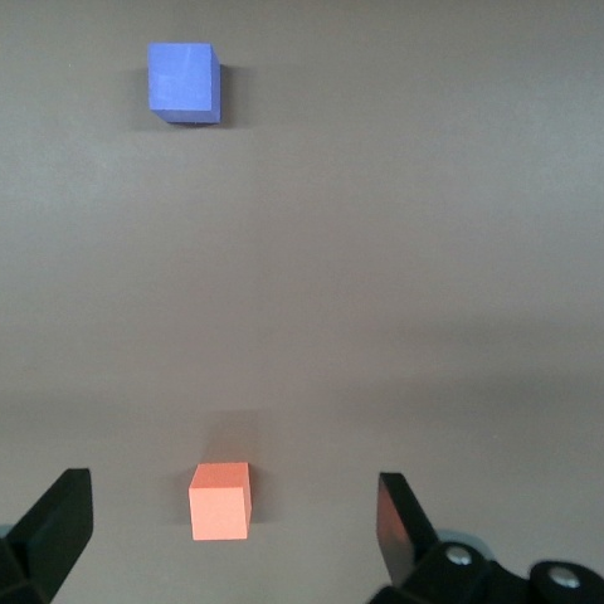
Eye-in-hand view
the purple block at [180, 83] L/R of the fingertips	left
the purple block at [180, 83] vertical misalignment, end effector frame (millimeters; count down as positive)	-230
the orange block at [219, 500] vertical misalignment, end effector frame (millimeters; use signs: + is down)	196
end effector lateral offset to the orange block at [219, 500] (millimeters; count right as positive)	-42
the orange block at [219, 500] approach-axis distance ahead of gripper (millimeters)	346
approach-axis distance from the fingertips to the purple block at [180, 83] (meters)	0.32
